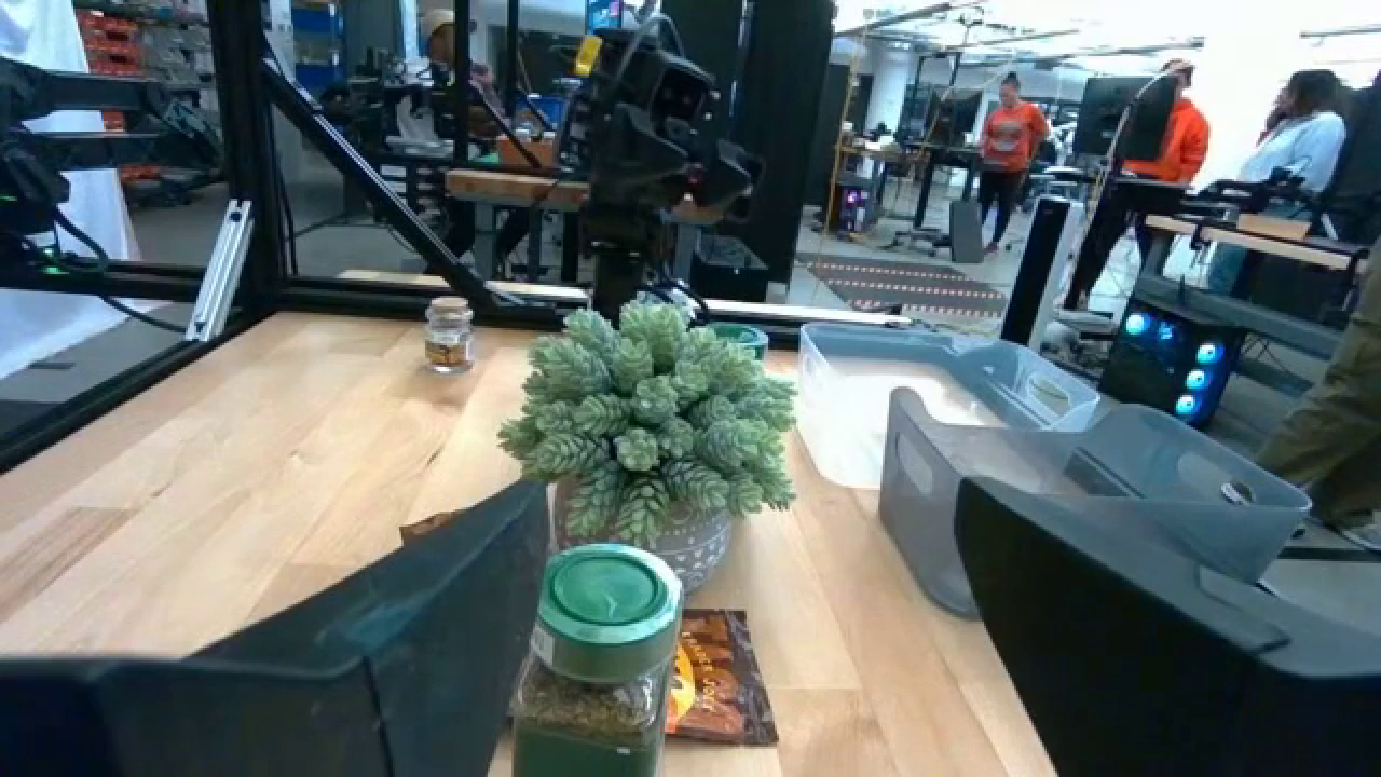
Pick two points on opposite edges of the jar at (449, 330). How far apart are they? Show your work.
True size ≈ 6.8 cm
Edge pixels: (449, 296), (449, 372)
Size in the image = 372 - 296 = 76 px
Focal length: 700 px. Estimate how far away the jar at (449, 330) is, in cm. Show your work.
Distance = focal length × true size / size in the image = 700 × 6.8 / 76 = 62.6 cm
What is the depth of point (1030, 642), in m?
0.087
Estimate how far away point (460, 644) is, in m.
0.074
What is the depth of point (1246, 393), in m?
3.867
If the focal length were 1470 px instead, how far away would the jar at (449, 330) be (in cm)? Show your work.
Distance = focal length × true size / size in the image = 1470 × 6.8 / 76 = 131.5 cm
